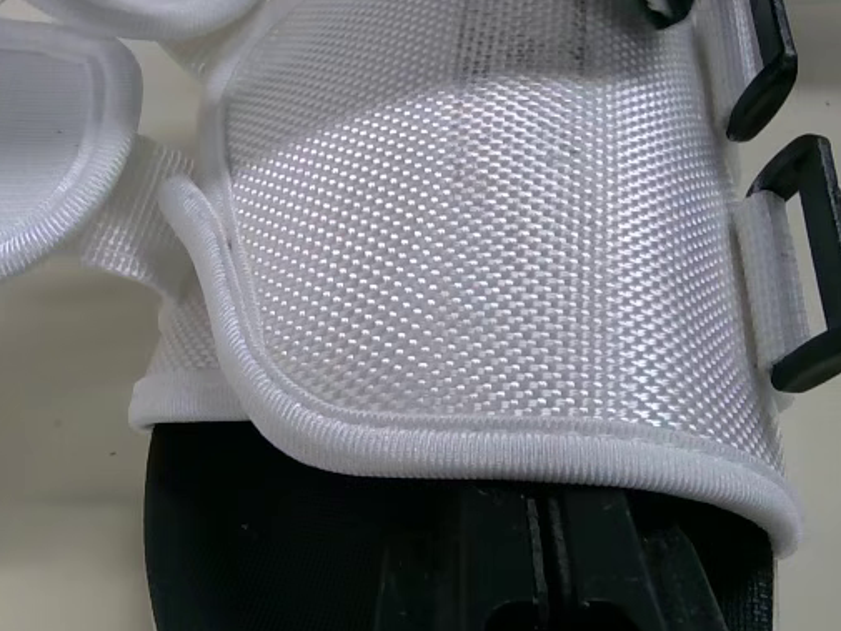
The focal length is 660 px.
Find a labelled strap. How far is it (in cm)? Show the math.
Pixel: (127, 240)
Edge pixels: (124, 277), (176, 150)
Apparent size = √((176 − 124)² + (277 − 150)²) = 137 px
True size ≈ 2.4 cm
Depth = focal length × true size ÷ apparent size = 660 × 2.4 ÷ 137 = 11.6 cm
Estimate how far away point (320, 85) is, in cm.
10.0
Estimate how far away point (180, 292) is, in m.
0.114
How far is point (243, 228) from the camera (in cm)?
9.8
